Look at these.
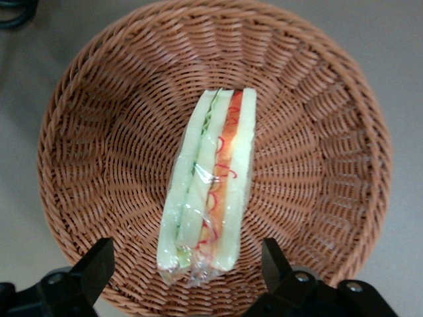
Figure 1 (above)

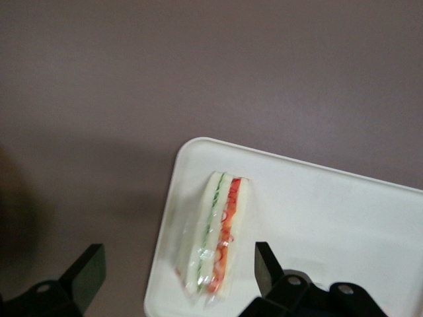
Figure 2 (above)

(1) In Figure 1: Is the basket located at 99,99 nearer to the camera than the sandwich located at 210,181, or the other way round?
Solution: sandwich
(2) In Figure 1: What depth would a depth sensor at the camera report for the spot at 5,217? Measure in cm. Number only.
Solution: 29.3
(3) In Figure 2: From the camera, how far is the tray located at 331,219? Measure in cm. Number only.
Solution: 34.1
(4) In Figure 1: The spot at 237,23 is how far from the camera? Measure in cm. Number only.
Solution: 20.1
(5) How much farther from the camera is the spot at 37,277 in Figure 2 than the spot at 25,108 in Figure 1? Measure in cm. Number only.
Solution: 7.8
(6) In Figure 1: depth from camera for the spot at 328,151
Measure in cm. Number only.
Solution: 23.6
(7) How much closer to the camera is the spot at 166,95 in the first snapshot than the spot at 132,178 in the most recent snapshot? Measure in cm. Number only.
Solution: 8.4
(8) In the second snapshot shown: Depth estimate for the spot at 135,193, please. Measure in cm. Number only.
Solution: 33.8
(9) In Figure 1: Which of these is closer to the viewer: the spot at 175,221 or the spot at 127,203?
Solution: spot at 175,221
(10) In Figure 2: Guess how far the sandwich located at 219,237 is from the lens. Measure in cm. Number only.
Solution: 27.2
